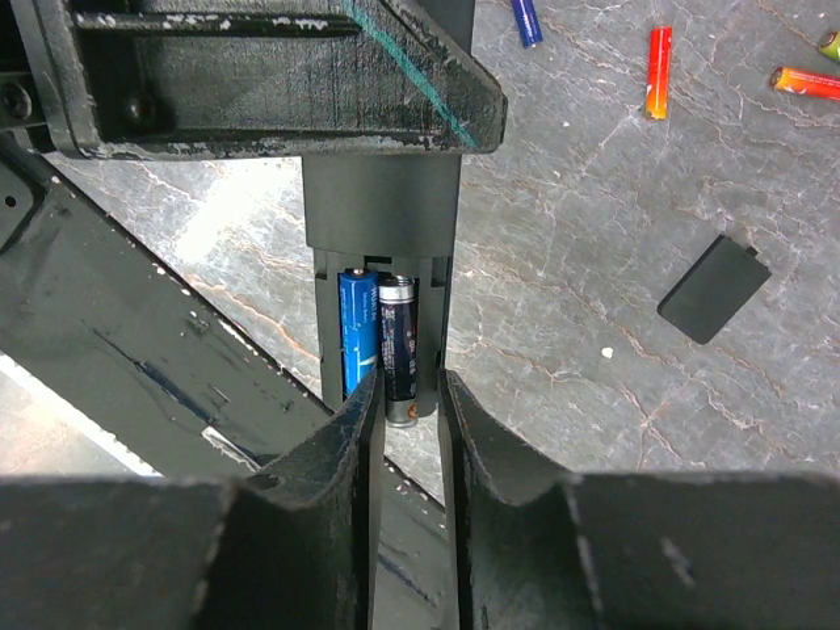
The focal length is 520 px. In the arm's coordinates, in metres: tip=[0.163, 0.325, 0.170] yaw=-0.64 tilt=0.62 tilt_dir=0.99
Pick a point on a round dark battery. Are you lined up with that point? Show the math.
Round dark battery: pixel (399, 328)
Going straight down, the gripper lands at: (410, 378)
Offset right in the image: about -0.003 m
Offset up in the image: about 0.017 m
Image right, in the arm's axes = (cos(yaw), sin(yaw)) = (cos(-0.64), sin(-0.64)) = (0.802, -0.597)
Image up, in the arm's axes = (-sin(yaw), cos(yaw)) = (0.597, 0.802)
Move = offset right * image right + offset up * image up = -0.003 * (0.802, -0.597) + 0.017 * (0.597, 0.802) = (0.008, 0.015) m
Target = tip + move = (0.163, 0.325) + (0.008, 0.015) = (0.171, 0.340) m
Length of the move = sqrt(0.008^2 + 0.015^2) = 0.017 m
Lined up (within 0.02 m)? 0.017 < 0.02, so yes
